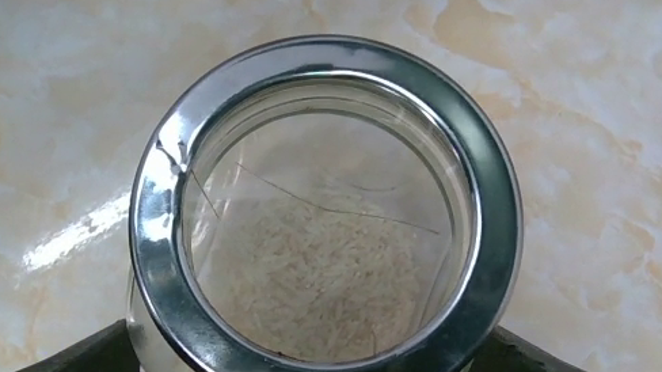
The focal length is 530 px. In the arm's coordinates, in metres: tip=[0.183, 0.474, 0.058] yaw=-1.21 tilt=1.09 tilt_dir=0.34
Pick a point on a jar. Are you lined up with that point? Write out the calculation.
Jar: pixel (326, 209)
Going straight down, the gripper lands at: (303, 337)
Error right in the image ≈ 0.008 m
Error up in the image ≈ 0.044 m
Image right, in the arm's axes = (cos(yaw), sin(yaw)) = (cos(-1.21), sin(-1.21)) = (0.353, -0.936)
Image up, in the arm's axes = (-sin(yaw), cos(yaw)) = (0.936, 0.353)
Move = error right * image right + error up * image up = 0.008 * (0.353, -0.936) + 0.044 * (0.936, 0.353) = (0.044, 0.008) m
Goal = tip + move = (0.183, 0.474) + (0.044, 0.008) = (0.227, 0.482) m
Distance to move = sqrt(0.044^2 + 0.008^2) = 0.045 m
Lined up (within 0.02 m)? 0.045 >= 0.02, so no
